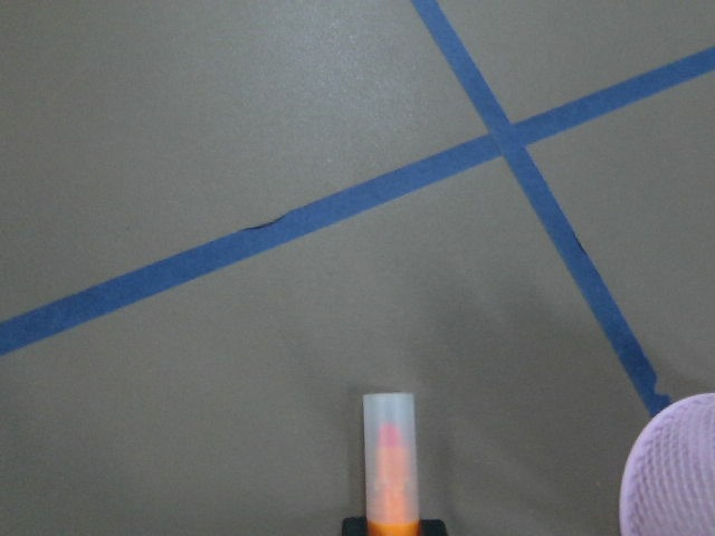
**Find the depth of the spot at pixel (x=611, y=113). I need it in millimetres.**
It's about 209 millimeters away.

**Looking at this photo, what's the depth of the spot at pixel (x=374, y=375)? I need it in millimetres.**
About 170 millimeters from the camera.

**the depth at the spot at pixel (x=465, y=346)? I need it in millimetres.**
Its depth is about 176 millimeters.

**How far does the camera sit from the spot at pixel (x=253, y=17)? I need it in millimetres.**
Maybe 201 millimeters.

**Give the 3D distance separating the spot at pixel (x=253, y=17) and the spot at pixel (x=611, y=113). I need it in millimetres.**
My estimate is 147 millimeters.

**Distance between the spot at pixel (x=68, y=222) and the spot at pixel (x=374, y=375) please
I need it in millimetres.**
Around 113 millimeters.

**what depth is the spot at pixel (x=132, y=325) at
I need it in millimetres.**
The camera is 166 millimeters from the spot at pixel (x=132, y=325).

